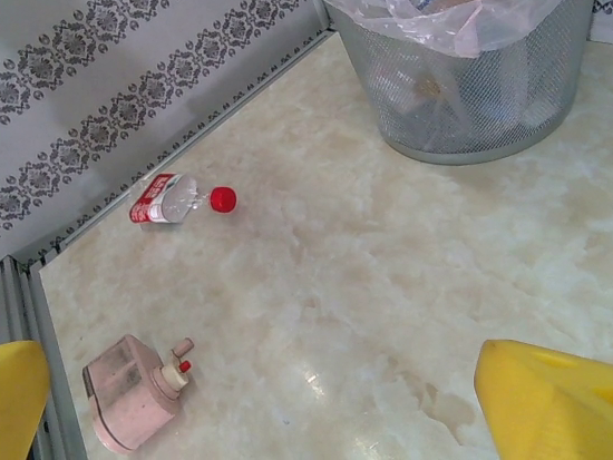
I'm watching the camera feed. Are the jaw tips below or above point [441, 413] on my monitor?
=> In the picture, the jaw tips are above point [441, 413].
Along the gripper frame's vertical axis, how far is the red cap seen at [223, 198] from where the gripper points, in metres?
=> Shift 0.160 metres down.
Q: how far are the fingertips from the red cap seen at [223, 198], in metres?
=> I'd put it at 0.441 metres.
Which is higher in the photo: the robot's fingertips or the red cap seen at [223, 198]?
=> The red cap seen at [223, 198] is higher in the photo.
